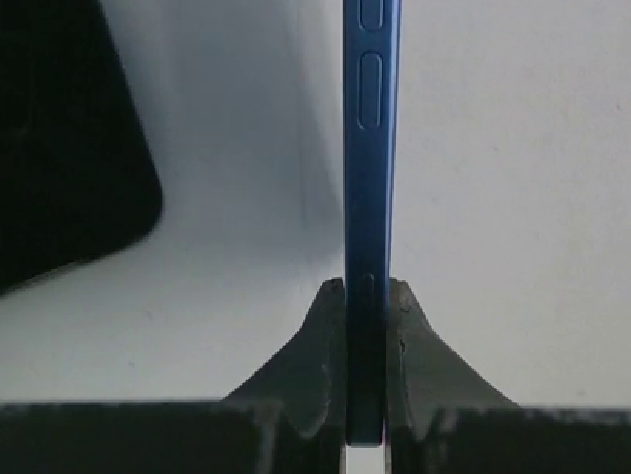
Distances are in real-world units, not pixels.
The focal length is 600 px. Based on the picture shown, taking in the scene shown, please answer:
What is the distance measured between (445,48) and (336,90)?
0.047 m

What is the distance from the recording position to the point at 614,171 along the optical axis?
0.260 m

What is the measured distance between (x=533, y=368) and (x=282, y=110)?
0.160m

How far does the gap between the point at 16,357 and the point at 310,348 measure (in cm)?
9.2

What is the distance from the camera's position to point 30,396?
0.522ft

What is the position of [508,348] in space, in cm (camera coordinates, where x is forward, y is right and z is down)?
(24.4, 8.0, 4.6)

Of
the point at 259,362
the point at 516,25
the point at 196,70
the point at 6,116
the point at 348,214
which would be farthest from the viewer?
the point at 516,25

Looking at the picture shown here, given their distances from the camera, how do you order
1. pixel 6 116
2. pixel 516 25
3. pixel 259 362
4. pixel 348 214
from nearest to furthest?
pixel 348 214, pixel 6 116, pixel 259 362, pixel 516 25

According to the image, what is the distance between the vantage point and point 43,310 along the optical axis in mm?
157

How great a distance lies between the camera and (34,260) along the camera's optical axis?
14.9 cm

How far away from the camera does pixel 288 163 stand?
0.182 meters

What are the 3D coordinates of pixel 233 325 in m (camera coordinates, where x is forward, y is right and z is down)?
(0.183, -0.024, 0.026)

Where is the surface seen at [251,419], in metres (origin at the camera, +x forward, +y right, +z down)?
(0.037, -0.004, 0.011)

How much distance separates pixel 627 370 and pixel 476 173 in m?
0.153

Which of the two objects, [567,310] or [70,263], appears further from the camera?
[567,310]

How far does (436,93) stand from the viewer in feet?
0.668

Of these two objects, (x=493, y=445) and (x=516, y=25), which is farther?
(x=516, y=25)

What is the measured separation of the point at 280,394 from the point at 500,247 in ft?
0.559

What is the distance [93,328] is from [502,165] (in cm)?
15.2

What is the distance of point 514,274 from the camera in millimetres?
239

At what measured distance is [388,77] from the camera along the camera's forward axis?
0.302ft

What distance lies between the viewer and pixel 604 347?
27.9cm

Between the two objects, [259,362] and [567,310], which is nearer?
[259,362]
